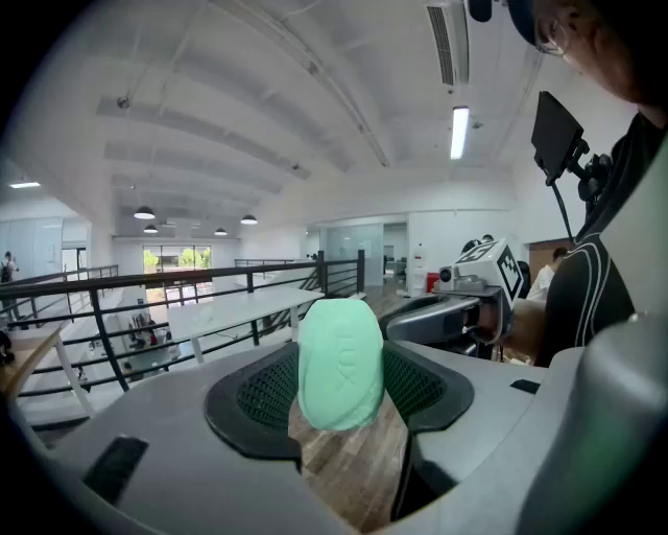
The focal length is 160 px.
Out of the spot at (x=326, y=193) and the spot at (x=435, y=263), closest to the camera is the spot at (x=435, y=263).
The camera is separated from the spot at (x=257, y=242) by 7.11 meters.
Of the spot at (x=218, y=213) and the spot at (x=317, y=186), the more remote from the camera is the spot at (x=218, y=213).
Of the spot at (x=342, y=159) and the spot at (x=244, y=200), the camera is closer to the spot at (x=342, y=159).
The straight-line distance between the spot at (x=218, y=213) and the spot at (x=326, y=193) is 5.26 meters.
